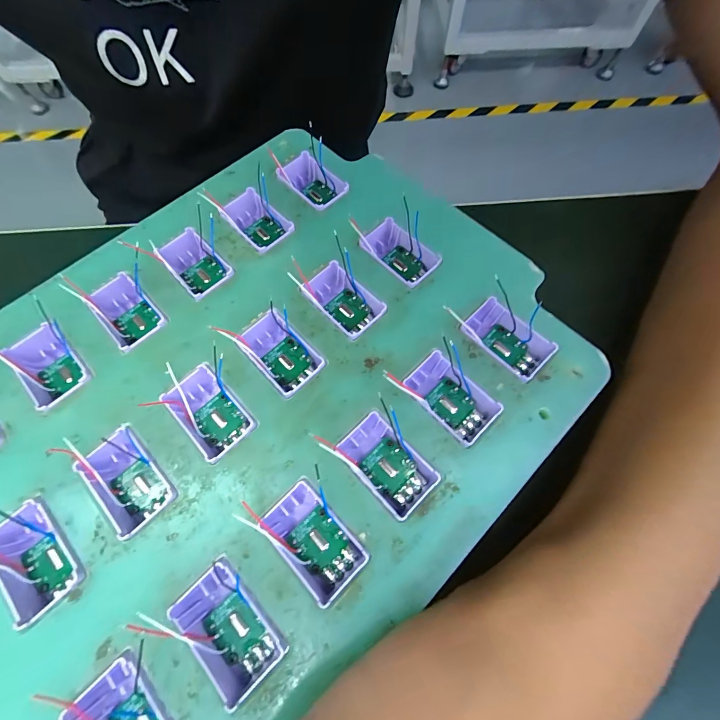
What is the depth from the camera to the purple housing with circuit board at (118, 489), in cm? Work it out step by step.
Opposite edges: (102, 441), (154, 517)
Actual span across the view ≈ 3.1 cm
Span in pixels = √((154 - 102)² + (517 - 441)²) = 92 px
Focal length ≈ 340 px
Depth = focal length · actual span / span in pixels = 340 · 3.1 / 92 = 11.5 cm
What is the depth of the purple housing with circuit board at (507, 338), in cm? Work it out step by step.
Opposite edges: (474, 311), (544, 366)
Actual span across the view ≈ 3.3 cm
Span in pixels = √((544 - 474)² + (366 - 311)²) = 89 px
Depth = focal length · actual span / span in pixels = 340 · 3.3 / 89 = 12.6 cm
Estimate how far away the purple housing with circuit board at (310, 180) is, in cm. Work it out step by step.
Opposite edges: (273, 156), (331, 204)
Actual span across the view ≈ 3.5 cm
Span in pixels = √((331 - 273)² + (204 - 156)²) = 75 px
Depth = focal length · actual span / span in pixels = 340 · 3.5 / 75 = 15.9 cm
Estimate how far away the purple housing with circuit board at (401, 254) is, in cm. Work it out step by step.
Opposite edges: (373, 229), (428, 275)
Actual span across the view ≈ 3.0 cm
Span in pixels = √((428 - 373)² + (275 - 229)²) = 72 px
Depth = focal length · actual span / span in pixels = 340 · 3.0 / 72 = 14.2 cm
